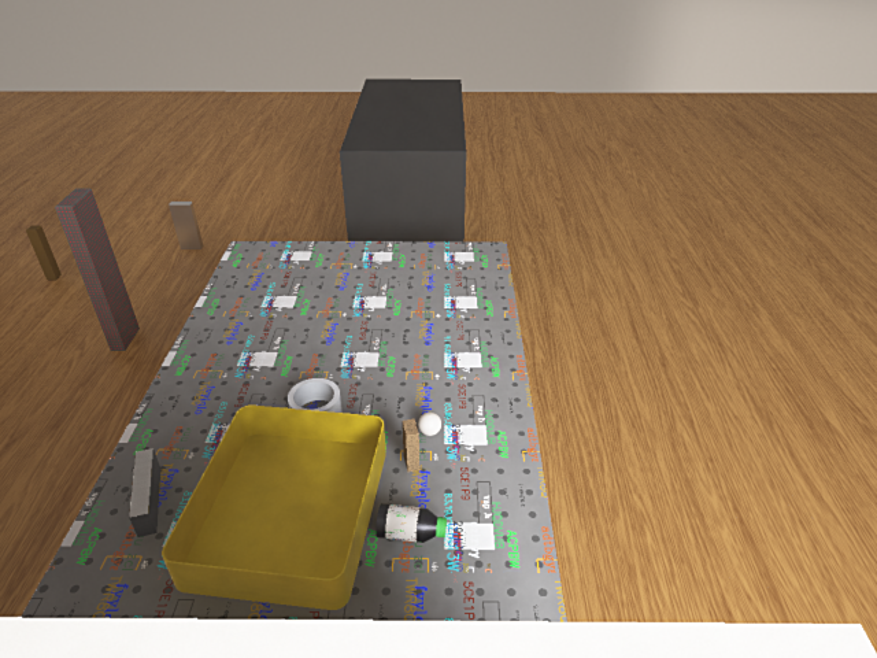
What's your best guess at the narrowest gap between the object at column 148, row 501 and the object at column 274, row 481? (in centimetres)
6.4

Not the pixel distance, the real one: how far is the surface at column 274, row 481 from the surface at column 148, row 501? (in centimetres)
19.6

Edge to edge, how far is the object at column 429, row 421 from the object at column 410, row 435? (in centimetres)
4.0

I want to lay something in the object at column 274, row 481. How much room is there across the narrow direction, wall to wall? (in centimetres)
25.9

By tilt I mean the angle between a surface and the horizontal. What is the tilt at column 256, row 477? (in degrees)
0

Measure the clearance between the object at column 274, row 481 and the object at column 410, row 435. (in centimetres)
3.2

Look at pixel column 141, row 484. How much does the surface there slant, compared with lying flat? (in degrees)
0

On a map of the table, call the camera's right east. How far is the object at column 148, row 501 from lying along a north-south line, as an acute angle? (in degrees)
17

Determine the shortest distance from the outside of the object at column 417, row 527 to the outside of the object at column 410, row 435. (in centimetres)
9.7

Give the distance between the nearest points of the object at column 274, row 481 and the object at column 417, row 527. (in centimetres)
2.1

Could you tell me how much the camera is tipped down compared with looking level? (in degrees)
36

